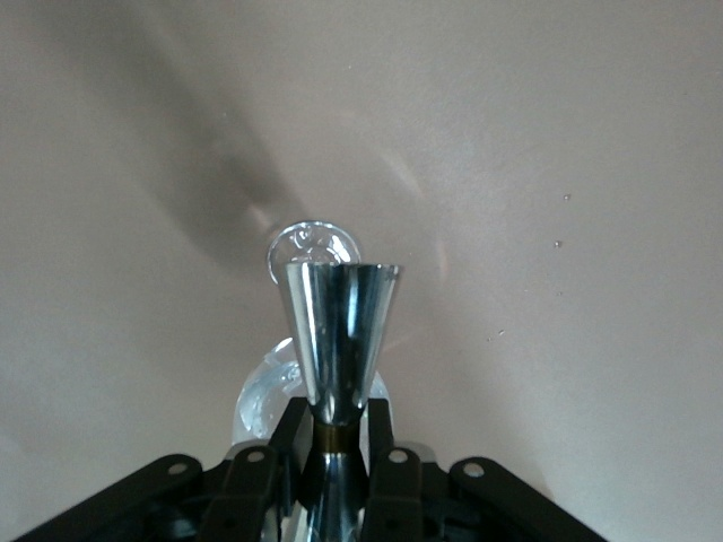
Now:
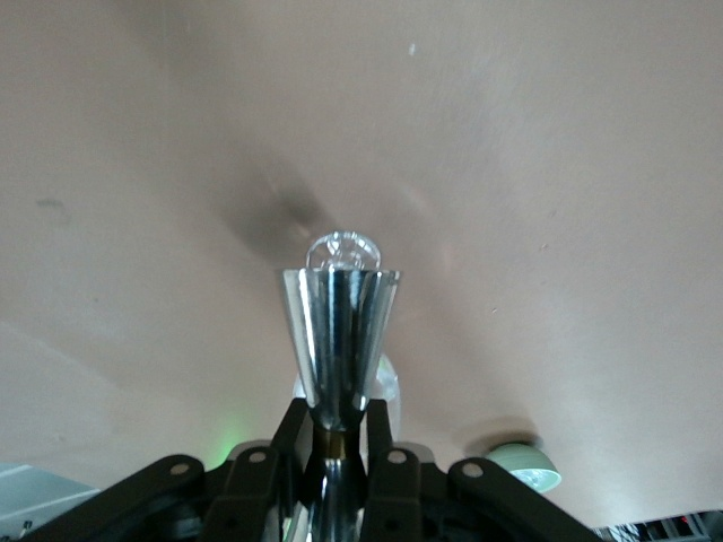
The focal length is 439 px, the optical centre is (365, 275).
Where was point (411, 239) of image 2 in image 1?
[398, 231]
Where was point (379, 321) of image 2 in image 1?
moved
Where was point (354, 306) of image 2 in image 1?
moved
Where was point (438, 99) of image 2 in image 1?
[430, 31]
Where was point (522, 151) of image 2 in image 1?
[531, 109]
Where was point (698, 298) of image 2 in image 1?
out of view
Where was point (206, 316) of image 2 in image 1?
[137, 340]
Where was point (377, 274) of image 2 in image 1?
moved
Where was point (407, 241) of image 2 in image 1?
[392, 232]
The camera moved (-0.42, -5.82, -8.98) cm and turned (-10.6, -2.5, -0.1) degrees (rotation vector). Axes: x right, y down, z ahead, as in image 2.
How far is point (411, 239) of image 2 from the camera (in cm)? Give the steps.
Same point in image 1: (398, 231)
Lens distortion: small
Without the rotation = (398, 231) rotated by (10.6, 2.5, 0.1) degrees = (419, 146)
Shift in y = 146 - 239 = -93 px
Pixels from centre = 146 - 275 = -129 px
Depth = (focal length * move down - pixels from centre * move ahead) / shift = (439 * (-5.82) - (-129) * (-8.98)) / (-93) = (-2554.98 - 1158.42) / (-93) = -3713.4 / (-93) = 39.9 cm
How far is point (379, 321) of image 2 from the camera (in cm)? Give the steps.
Same point in image 1: it moved, so can't triangulate
Depth ~ 11.9 cm
